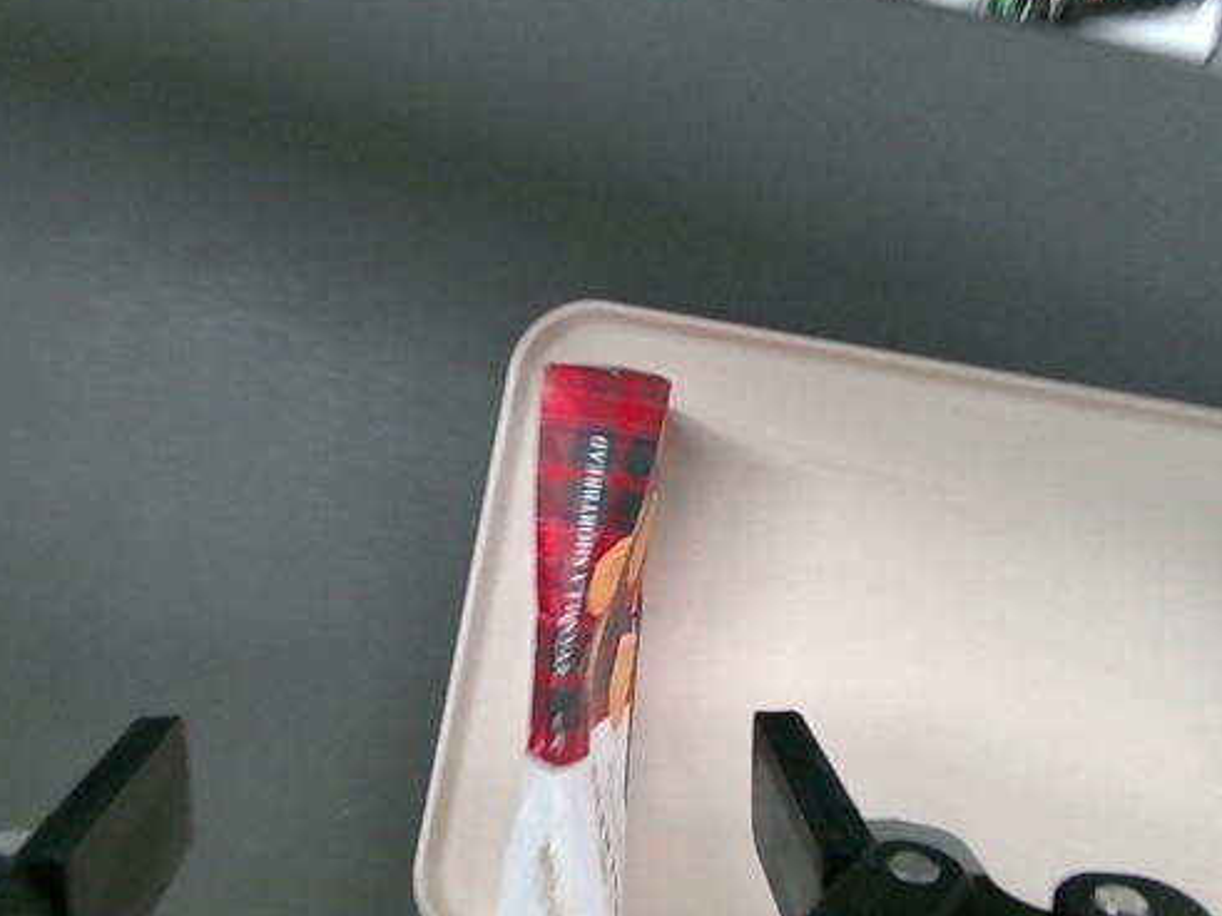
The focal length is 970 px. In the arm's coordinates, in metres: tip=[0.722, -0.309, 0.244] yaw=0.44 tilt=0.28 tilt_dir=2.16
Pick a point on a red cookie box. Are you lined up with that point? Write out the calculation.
Red cookie box: pixel (583, 628)
Spot straight below the gripper: (527, 607)
Error right in the picture ≈ 0.022 m
Error up in the picture ≈ 0.002 m
Picture right, in the arm's axes = (cos(yaw), sin(yaw)) = (cos(0.44), sin(0.44)) = (0.905, 0.426)
Picture up, in the arm's axes = (-sin(yaw), cos(yaw)) = (-0.426, 0.905)
Move = error right × picture right + error up × picture up = 0.022 × (0.905, 0.426) + 0.002 × (-0.426, 0.905) = (0.019, 0.011) m
New position = tip + move = (0.722, -0.309) + (0.019, 0.011) = (0.741, -0.298) m
Distance to move = √(0.019² + 0.011²) = 0.022 m
Lined up (within 0.02 m)? 0.022 ≥ 0.02, so no
